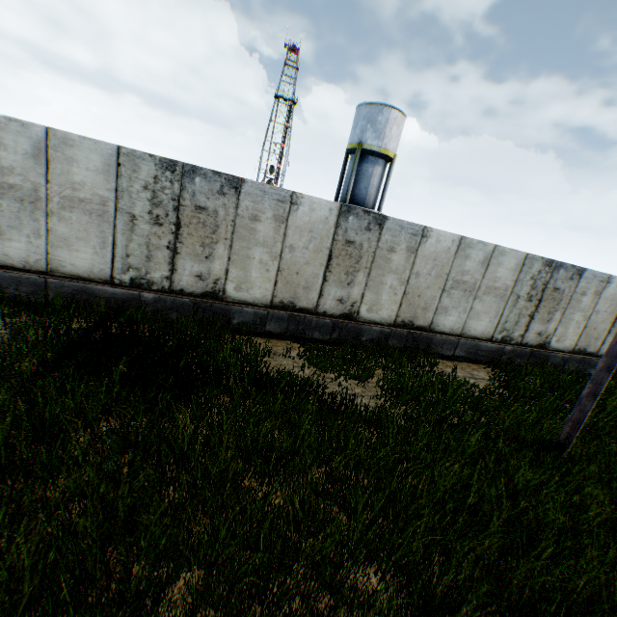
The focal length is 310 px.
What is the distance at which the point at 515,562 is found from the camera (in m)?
3.10

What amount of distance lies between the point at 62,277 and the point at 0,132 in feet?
9.27

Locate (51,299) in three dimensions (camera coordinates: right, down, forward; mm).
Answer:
(-5706, -203, 6852)

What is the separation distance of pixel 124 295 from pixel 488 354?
1083cm

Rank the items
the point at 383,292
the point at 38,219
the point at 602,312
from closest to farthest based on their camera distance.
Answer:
the point at 38,219
the point at 383,292
the point at 602,312

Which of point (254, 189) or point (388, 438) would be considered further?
point (254, 189)

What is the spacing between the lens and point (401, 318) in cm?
908

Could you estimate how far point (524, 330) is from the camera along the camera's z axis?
33.8 ft

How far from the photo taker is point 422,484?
4141mm

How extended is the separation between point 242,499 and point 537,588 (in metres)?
3.00

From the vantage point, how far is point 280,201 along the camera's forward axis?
729 cm

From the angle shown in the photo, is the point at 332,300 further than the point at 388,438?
Yes

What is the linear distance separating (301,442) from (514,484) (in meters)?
3.07

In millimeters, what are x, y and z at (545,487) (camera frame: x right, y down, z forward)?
(3485, 2634, 4543)

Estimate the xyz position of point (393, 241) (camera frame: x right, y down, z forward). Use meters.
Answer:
(2.28, -1.79, 8.24)

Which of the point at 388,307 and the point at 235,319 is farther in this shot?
the point at 388,307

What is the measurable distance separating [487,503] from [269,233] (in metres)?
6.43

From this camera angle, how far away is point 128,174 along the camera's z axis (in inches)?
254

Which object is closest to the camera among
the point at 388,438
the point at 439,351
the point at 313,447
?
the point at 313,447

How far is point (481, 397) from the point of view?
7.20m

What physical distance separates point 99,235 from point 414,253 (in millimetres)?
7647

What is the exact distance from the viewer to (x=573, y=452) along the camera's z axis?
603 centimetres

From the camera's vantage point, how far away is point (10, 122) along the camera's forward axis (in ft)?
19.0
